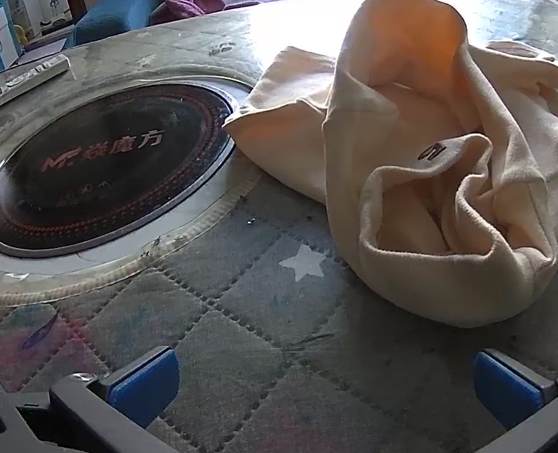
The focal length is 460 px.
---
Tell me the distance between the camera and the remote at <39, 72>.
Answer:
49.8 cm
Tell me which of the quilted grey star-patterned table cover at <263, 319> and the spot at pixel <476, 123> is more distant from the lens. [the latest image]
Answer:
the spot at pixel <476, 123>
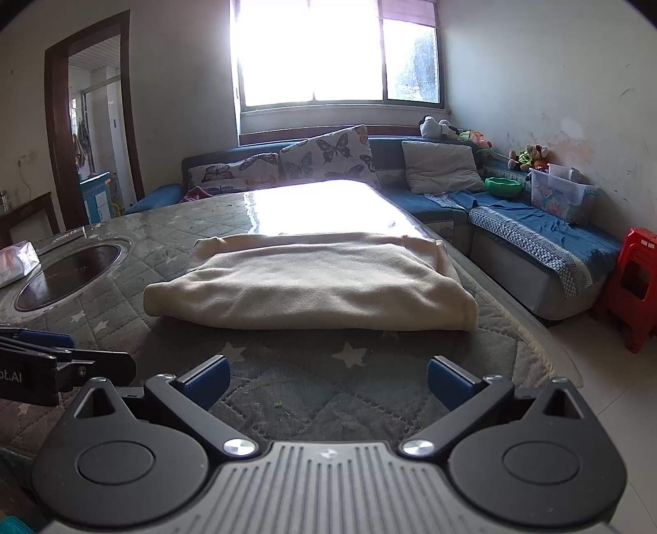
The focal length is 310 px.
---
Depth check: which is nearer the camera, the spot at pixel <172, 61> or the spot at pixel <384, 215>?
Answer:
the spot at pixel <384, 215>
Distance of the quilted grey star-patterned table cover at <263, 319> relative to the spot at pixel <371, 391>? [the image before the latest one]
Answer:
6.0 cm
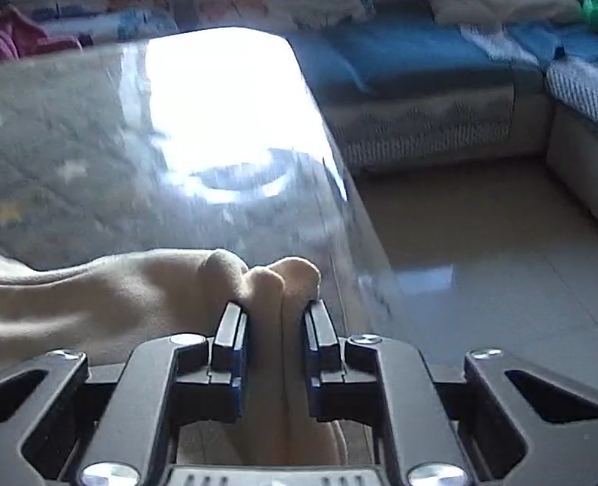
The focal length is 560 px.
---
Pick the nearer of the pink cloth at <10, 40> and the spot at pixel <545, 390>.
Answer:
the spot at pixel <545, 390>
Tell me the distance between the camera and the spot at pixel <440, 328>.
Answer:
112.4 cm
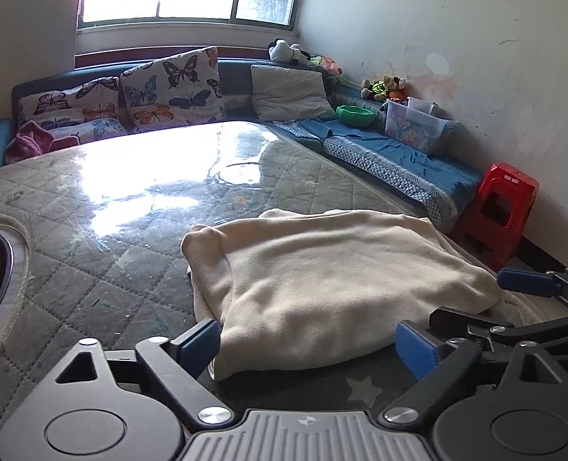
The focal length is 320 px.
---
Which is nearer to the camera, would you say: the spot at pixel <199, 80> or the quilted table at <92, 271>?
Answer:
the quilted table at <92, 271>
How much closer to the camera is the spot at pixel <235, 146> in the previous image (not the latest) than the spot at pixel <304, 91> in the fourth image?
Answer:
173.8 cm
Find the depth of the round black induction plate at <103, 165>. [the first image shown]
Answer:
33.4 cm
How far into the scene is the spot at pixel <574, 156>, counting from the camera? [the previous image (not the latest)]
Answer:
139.0 cm
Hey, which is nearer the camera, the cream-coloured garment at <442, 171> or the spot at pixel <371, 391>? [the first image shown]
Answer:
the spot at pixel <371, 391>
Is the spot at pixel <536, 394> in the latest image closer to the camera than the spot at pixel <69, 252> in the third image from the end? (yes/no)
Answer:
yes
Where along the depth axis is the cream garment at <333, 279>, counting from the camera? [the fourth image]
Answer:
25.6 cm
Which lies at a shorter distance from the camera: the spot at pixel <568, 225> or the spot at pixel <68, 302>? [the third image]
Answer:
the spot at pixel <68, 302>
